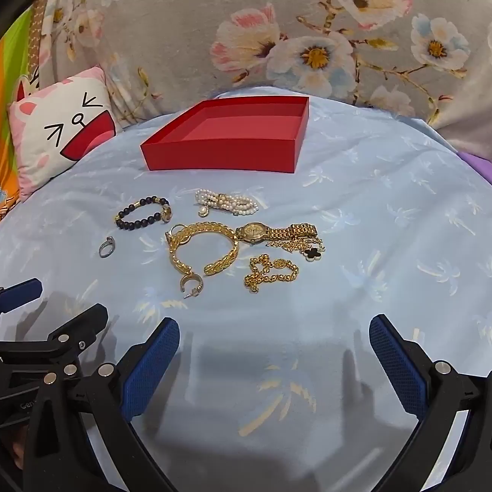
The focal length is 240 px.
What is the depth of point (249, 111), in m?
0.446
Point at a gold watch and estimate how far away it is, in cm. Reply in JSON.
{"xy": [254, 233], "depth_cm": 20.1}
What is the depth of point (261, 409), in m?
0.107
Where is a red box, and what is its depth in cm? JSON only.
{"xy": [258, 132], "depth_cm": 39.0}
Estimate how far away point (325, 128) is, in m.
0.411
